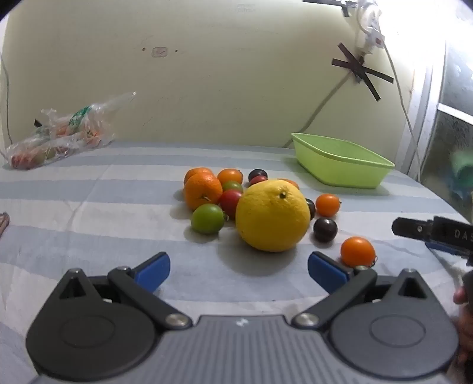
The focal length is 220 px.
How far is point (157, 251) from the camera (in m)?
0.177
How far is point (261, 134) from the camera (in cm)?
52.5
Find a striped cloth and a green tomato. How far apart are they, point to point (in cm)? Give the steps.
Striped cloth: pixel (97, 211), depth ≈ 21.1 cm
Green tomato: pixel (207, 220), depth ≈ 19.3 cm
Difference across the image ≈ 13.3 cm
Depth difference = 21.1 - 19.3 = 1.8 cm
Total distance = sqrt(difference across the image^2 + depth difference^2) = sqrt(13.3^2 + 1.8^2) = 13.4 cm
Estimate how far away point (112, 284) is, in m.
0.077
